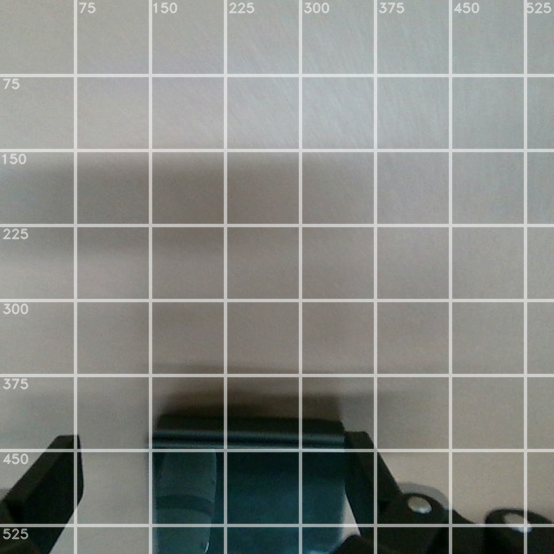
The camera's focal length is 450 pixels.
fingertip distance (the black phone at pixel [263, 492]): 25 mm.
